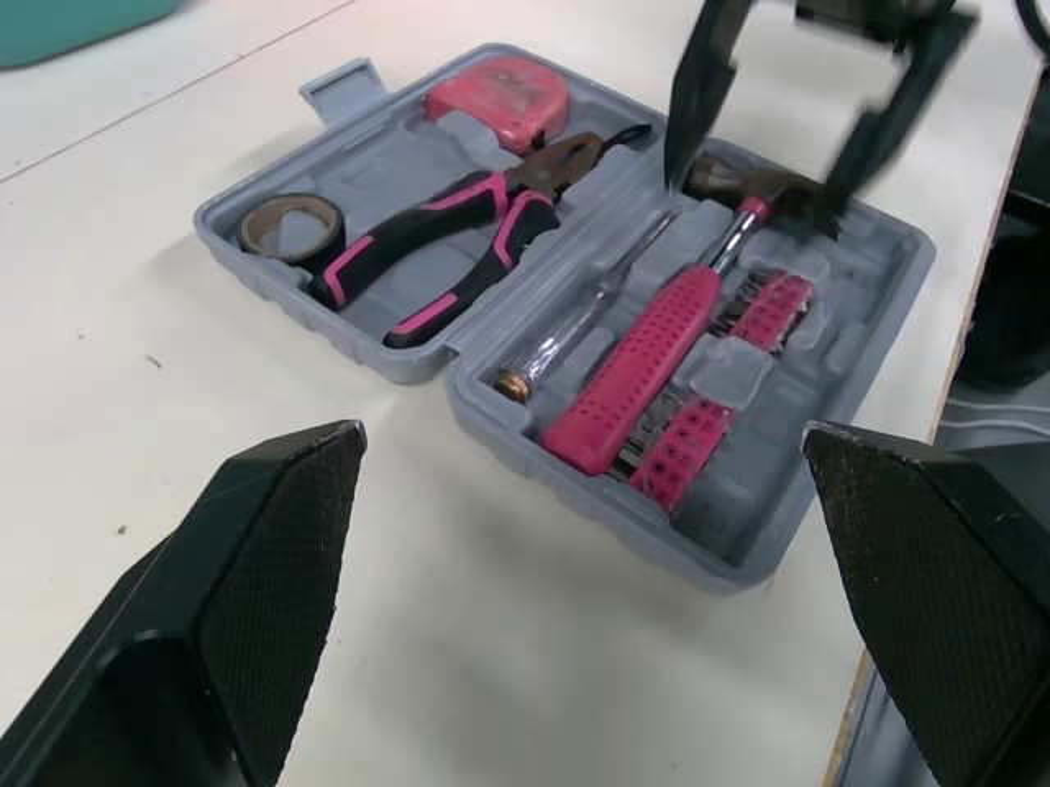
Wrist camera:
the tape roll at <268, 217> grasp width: 4.4cm.
